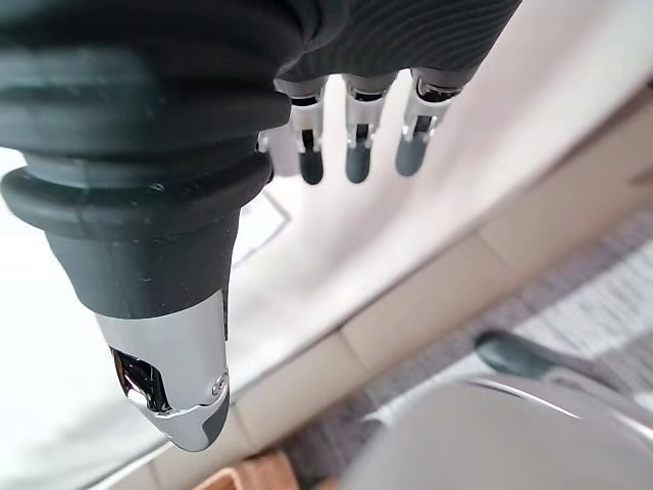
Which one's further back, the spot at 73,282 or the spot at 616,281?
spot at 616,281
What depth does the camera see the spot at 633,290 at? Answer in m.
0.474
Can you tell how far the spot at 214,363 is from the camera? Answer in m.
0.083
